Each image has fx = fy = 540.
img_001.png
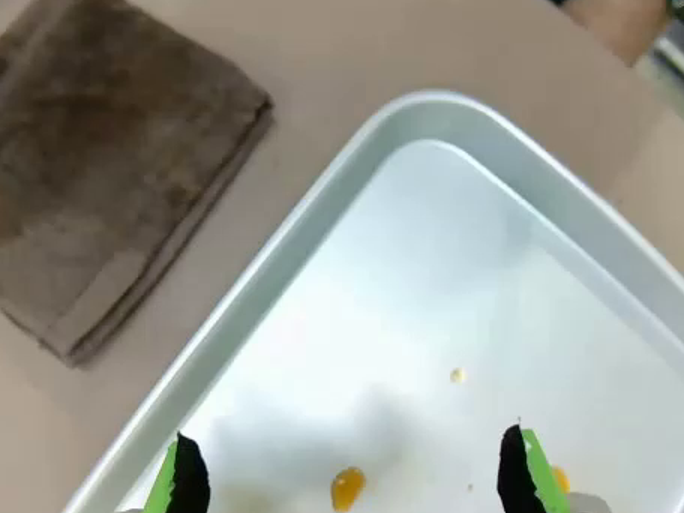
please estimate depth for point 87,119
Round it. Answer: From the lens, point 87,119 is about 24 cm away.
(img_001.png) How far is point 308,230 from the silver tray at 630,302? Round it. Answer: As the crow flies, point 308,230 to the silver tray at 630,302 is 19 cm.
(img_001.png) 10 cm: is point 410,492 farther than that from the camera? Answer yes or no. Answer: yes
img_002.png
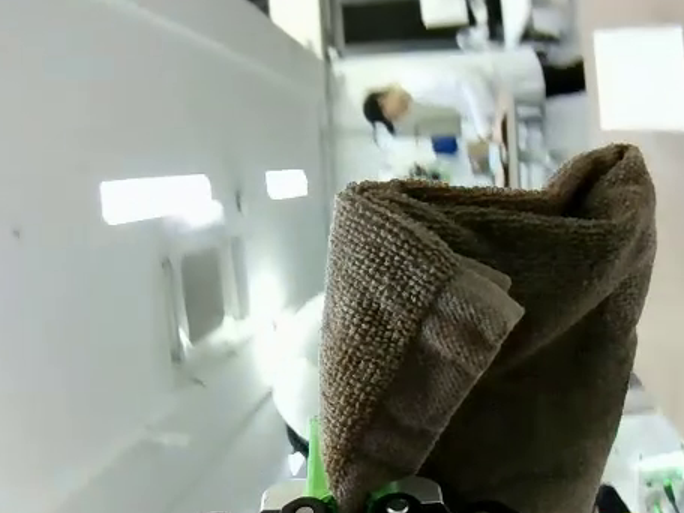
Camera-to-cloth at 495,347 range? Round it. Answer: The depth of the cloth at 495,347 is 10 cm.
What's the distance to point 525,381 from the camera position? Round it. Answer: From the viewpoint of this photo, point 525,381 is 13 cm away.
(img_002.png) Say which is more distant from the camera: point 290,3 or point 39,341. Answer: Between point 290,3 and point 39,341, the one lying at greater depth is point 290,3.
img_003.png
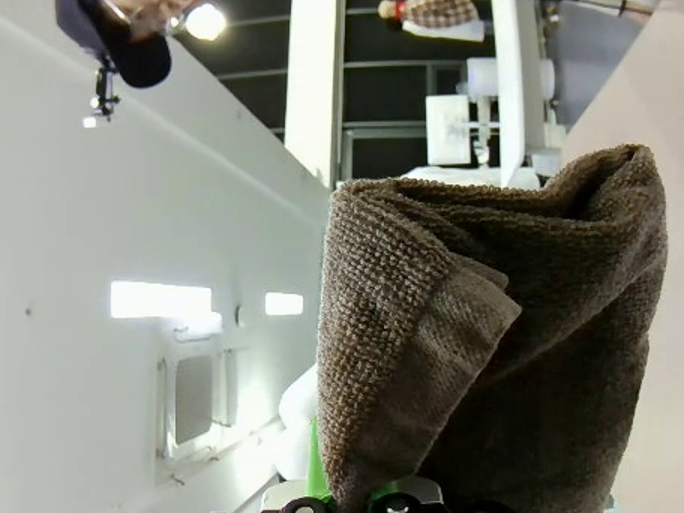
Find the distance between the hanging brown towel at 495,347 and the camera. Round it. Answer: The estimated depth of the hanging brown towel at 495,347 from the camera is 11 cm.
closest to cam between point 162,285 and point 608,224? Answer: The nearer to the camera, of point 162,285 and point 608,224, is point 608,224.
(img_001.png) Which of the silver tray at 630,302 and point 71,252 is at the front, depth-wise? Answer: Looking at the silver tray at 630,302 and point 71,252, the camera sits closer to point 71,252.
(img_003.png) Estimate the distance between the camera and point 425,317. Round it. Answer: The range from the camera to point 425,317 is 10 cm.
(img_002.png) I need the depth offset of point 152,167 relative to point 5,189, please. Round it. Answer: Along the optical axis, point 152,167 lies beyond point 5,189 by 95 cm.
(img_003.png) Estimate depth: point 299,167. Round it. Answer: Point 299,167 is at a depth of 517 cm.
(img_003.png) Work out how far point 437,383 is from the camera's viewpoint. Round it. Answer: In camera coordinates, point 437,383 has a depth of 11 cm.
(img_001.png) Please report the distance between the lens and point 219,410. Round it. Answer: Point 219,410 is at a depth of 23 cm.
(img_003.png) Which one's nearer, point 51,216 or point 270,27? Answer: Comparing point 51,216 and point 270,27, the smaller distance from the camera belongs to point 51,216.
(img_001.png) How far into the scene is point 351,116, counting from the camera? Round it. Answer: The distance from the camera to point 351,116 comes out to 28 cm.
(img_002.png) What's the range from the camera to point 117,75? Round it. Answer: Point 117,75 has a depth from the camera of 240 cm.
